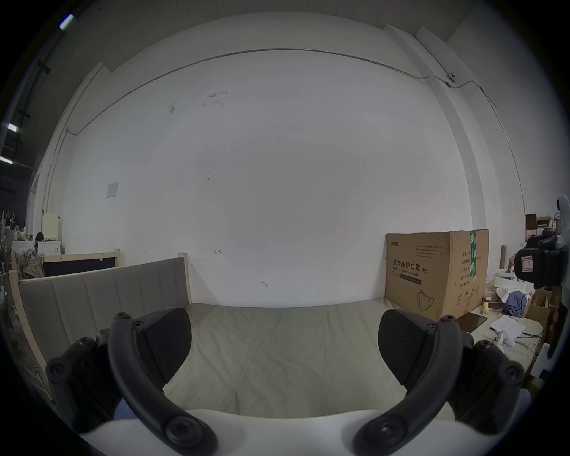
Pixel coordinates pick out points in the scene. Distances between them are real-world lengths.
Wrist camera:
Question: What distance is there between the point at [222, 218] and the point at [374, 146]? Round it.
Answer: 134 cm

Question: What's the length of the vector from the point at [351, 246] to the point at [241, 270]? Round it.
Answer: 80 cm

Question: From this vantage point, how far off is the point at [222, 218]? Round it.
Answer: 116 cm

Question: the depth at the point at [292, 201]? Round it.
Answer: 117 cm

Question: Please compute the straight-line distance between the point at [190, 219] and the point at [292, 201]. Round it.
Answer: 78 cm

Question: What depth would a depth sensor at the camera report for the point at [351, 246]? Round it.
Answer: 115 cm

